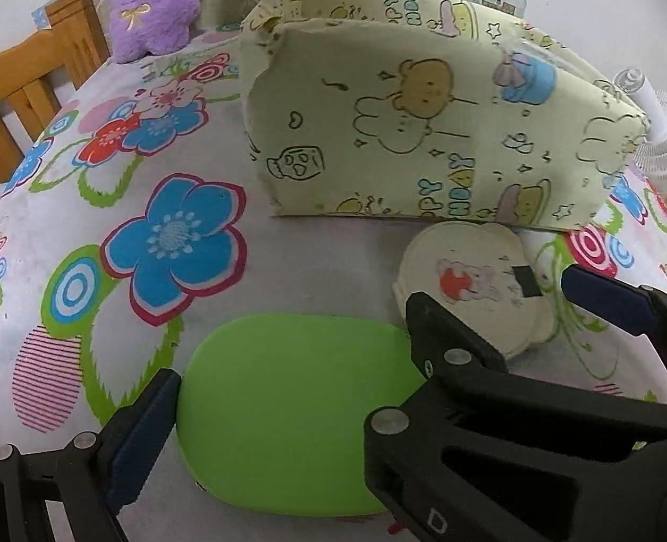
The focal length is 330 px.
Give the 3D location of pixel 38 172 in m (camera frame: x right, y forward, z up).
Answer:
(-0.263, 0.194, 0.094)

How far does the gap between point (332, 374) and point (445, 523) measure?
0.068 m

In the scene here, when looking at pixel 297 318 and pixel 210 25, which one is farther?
pixel 210 25

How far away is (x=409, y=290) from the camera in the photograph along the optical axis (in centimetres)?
13.7

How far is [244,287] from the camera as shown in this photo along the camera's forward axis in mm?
144

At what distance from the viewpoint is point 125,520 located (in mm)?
83

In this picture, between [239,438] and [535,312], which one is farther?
[535,312]

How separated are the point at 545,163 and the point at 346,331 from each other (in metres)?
0.118

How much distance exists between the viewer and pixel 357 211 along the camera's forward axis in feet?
0.515

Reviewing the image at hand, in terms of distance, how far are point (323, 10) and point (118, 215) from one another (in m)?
0.199

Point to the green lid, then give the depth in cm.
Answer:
[295,415], 9.8 cm

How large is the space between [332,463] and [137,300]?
116mm

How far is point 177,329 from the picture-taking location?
131 mm

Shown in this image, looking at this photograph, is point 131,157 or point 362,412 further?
point 131,157

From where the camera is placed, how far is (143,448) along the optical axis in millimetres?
72

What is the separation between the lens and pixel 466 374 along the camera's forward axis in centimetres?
6.8

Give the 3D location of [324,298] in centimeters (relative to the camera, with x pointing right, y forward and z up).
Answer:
(-0.4, 14.3, -1.2)

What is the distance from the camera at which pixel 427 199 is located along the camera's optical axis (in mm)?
148
